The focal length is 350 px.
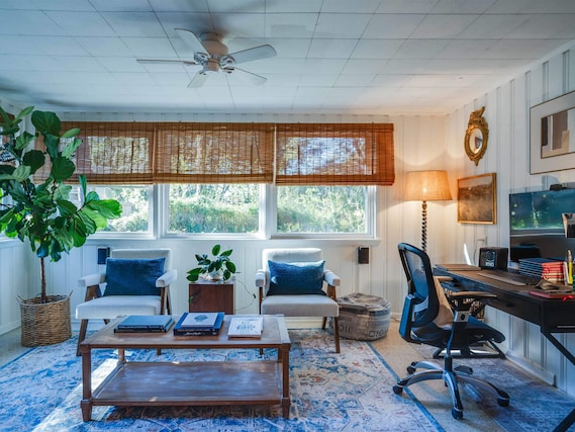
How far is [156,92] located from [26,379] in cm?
253

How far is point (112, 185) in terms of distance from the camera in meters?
3.80

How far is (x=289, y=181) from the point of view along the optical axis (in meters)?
3.82

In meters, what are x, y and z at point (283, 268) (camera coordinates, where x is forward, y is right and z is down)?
(3.30, -0.04, 0.49)

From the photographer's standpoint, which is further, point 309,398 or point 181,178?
point 181,178

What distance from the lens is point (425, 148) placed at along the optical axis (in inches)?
156

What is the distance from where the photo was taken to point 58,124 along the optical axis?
9.57ft

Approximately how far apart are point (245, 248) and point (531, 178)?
103 inches

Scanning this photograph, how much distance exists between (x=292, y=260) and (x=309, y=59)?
1848 mm

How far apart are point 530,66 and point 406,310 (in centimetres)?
208

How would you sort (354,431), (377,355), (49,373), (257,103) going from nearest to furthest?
(354,431) < (49,373) < (377,355) < (257,103)

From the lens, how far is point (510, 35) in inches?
90.3

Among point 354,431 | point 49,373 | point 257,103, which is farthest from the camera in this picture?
point 257,103

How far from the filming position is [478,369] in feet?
9.07

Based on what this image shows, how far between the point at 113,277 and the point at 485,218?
134 inches

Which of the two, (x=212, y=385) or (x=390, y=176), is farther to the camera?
(x=390, y=176)

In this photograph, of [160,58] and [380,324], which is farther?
[380,324]

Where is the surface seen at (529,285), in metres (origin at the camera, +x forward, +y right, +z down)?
(2.23, 1.48, 0.43)

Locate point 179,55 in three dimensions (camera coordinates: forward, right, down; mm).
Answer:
(2547, -793, -1175)

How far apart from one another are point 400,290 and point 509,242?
1.33 m

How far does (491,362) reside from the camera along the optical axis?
2906mm

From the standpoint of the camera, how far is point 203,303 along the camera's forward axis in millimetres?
3175

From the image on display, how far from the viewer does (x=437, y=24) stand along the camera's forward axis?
2.15 metres
